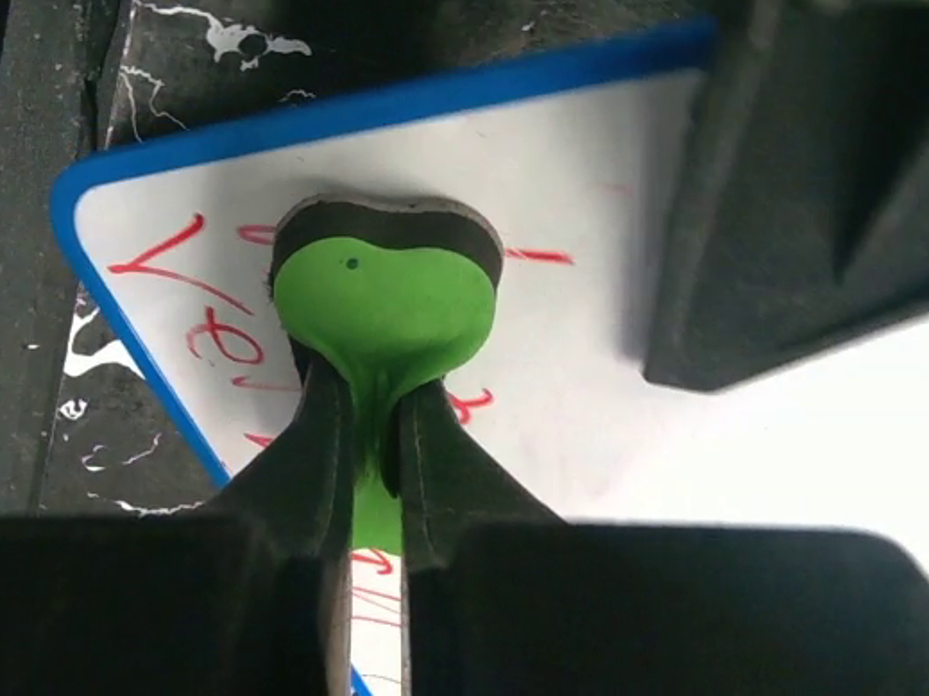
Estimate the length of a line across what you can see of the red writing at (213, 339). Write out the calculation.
Physical size ≈ 1.4 cm
Edge pixels: (196, 326), (246, 364)
Size in the image = √((246 − 196)² + (364 − 326)²) = 63 px
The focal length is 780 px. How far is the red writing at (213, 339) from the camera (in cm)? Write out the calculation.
Distance from the camera = focal length × physical size ÷ size in the image = 780 × 1.4 ÷ 63 = 17.3 cm
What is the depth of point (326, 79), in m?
0.205
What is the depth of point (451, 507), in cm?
8.0
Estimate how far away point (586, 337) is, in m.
0.137
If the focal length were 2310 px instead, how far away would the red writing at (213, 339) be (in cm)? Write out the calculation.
Distance from the camera = focal length × physical size ÷ size in the image = 2310 × 1.4 ÷ 63 = 51.3 cm
